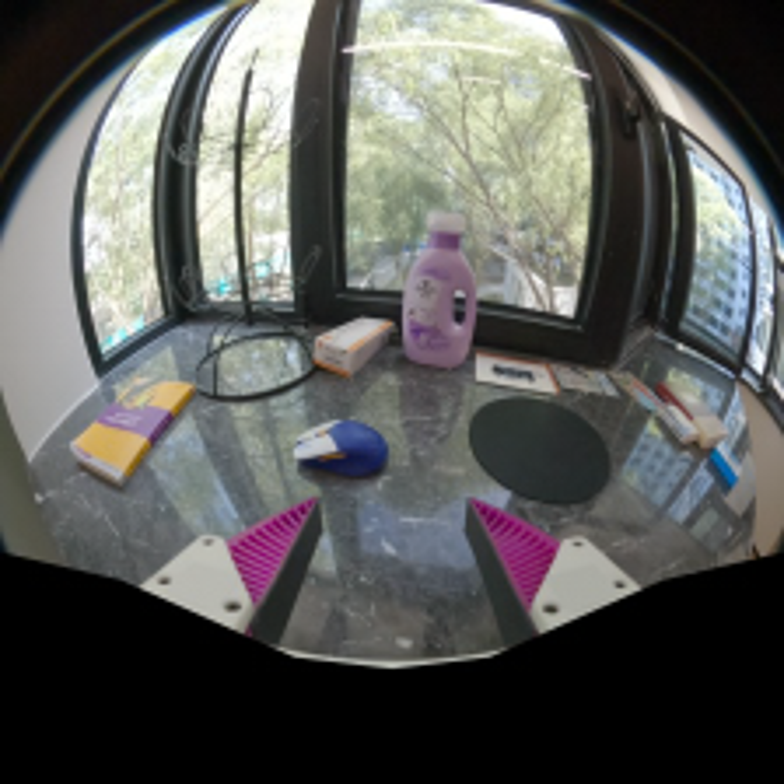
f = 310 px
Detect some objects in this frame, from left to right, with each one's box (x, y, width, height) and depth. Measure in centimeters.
black wire stand: [175, 49, 147, 353]; 75.7 cm
blue computer mouse: [294, 420, 94, 56]; 32.1 cm
white and orange box: [315, 318, 81, 60]; 50.1 cm
purple detergent bottle: [402, 214, 74, 154]; 51.6 cm
black round mouse pad: [469, 399, 140, 105]; 37.1 cm
white card: [476, 350, 84, 46]; 55.3 cm

